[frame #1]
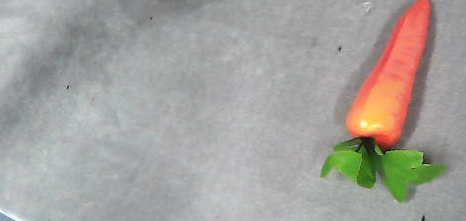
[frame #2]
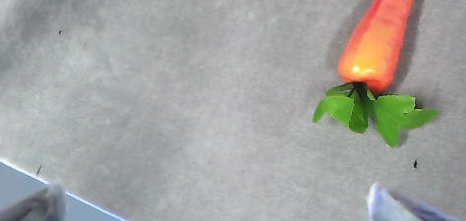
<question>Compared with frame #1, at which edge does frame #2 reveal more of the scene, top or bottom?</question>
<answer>Bottom</answer>
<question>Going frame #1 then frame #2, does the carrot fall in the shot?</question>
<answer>No</answer>
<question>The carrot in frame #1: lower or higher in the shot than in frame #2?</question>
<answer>Lower</answer>
